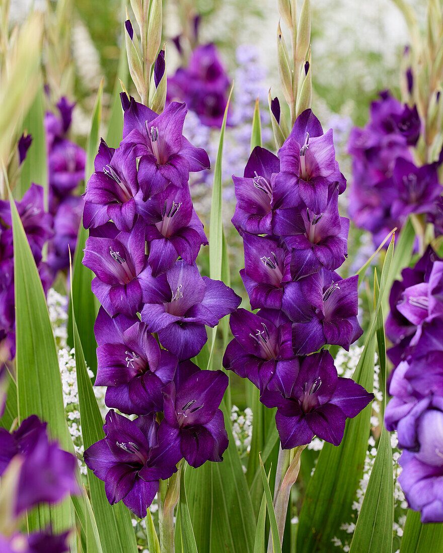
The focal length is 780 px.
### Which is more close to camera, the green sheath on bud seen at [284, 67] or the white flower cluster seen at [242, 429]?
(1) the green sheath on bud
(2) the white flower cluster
1

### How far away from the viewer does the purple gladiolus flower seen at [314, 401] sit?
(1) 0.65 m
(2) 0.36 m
1

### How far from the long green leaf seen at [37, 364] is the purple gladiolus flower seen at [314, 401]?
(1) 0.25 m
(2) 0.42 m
1

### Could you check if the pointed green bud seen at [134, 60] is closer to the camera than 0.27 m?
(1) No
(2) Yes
1

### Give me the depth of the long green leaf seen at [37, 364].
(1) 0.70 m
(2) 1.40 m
1

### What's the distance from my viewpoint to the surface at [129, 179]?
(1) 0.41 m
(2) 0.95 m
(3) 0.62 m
3

